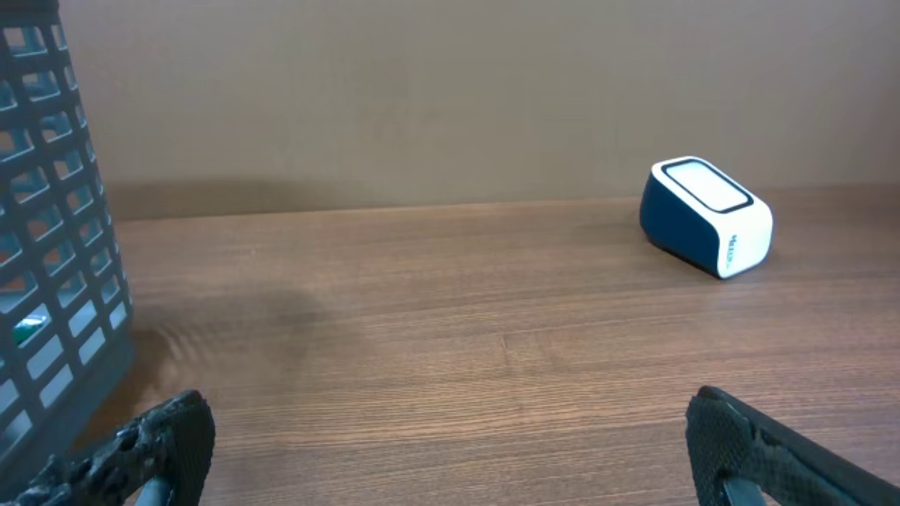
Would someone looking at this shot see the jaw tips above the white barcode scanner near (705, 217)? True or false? false
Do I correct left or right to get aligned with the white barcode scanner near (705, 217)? right
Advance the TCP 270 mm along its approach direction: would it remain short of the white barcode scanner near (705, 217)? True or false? true
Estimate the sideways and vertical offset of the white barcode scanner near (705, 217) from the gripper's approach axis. right 251 mm and down 93 mm
